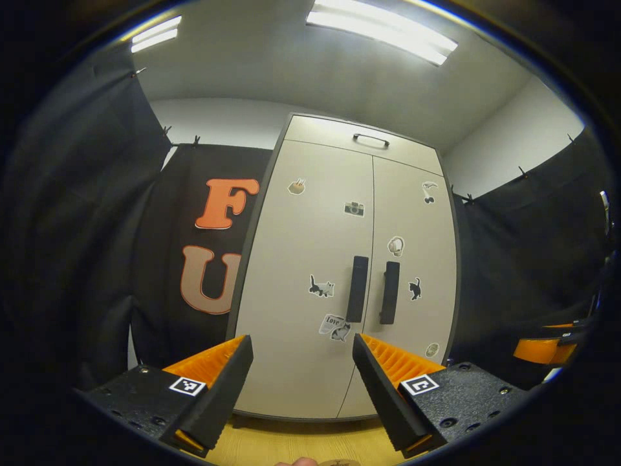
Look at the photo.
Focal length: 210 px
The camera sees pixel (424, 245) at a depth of 429 millimetres.
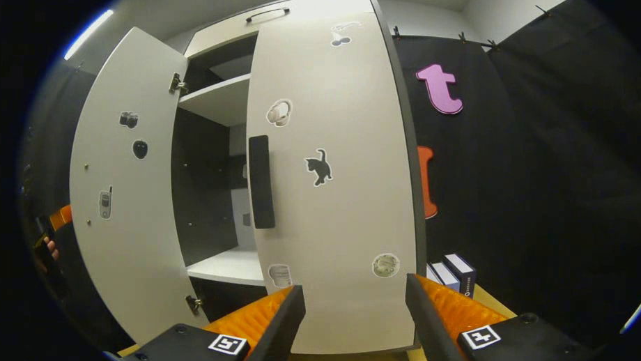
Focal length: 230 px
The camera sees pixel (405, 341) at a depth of 315 millimetres.
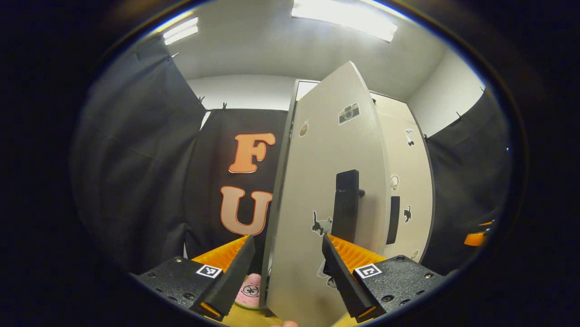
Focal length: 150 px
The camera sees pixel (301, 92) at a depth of 465 millimetres.
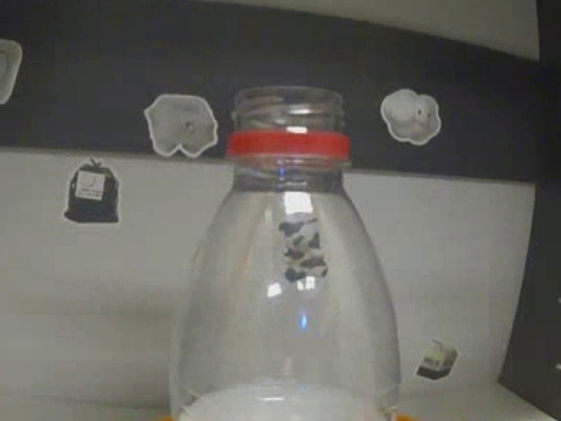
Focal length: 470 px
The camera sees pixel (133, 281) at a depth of 284 millimetres.
